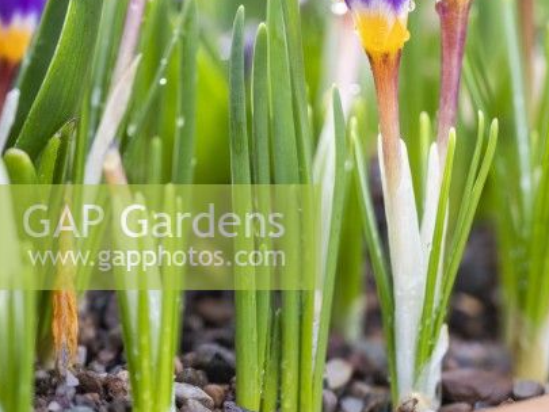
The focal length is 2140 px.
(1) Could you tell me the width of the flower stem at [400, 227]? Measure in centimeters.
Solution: 0.4 centimeters
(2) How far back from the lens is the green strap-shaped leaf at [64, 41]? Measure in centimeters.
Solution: 31.1 centimeters
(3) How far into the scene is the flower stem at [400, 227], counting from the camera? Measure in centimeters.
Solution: 31.8 centimeters
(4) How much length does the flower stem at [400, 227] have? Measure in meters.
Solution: 0.050 meters
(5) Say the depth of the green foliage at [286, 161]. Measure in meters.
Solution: 0.320 meters
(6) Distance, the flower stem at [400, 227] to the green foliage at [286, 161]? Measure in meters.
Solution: 0.020 meters
